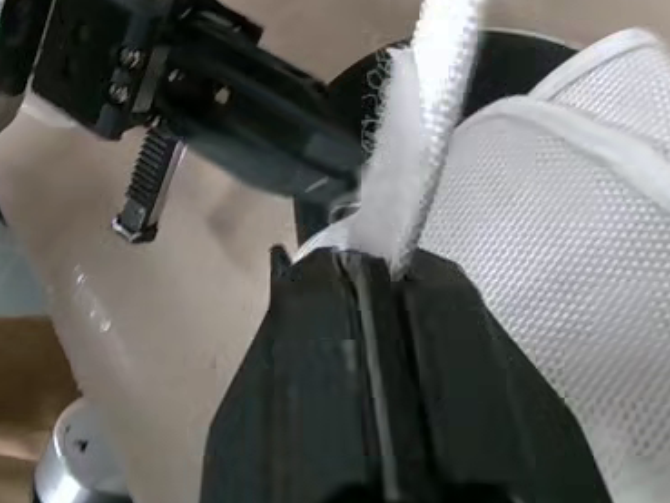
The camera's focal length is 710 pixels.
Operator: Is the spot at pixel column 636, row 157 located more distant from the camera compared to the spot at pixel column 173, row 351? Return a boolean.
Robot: False
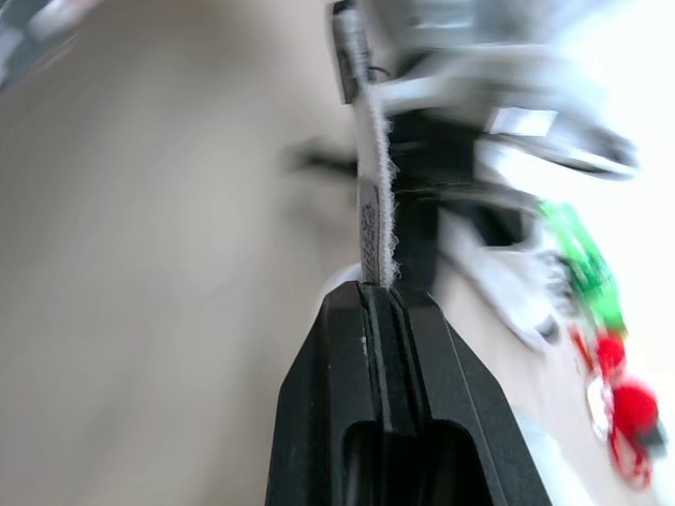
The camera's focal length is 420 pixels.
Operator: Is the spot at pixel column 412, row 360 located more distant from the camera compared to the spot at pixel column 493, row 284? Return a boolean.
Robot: False
